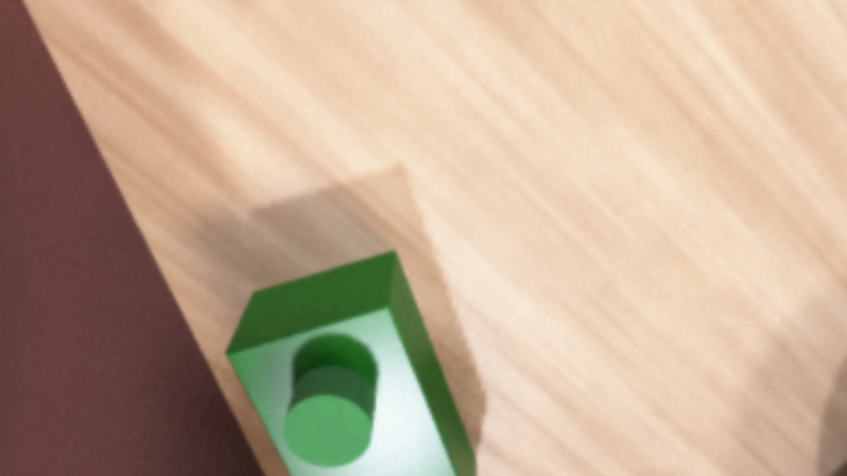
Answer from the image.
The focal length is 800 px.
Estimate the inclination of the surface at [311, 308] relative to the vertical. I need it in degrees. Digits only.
0

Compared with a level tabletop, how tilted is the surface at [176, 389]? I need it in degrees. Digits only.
90

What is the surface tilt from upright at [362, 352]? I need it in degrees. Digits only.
90

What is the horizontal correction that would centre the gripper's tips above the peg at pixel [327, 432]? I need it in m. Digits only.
0.035

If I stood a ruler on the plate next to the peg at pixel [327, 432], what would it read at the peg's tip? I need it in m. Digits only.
0.011

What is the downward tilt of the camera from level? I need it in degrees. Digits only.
68

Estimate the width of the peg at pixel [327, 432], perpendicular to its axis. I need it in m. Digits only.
0.018

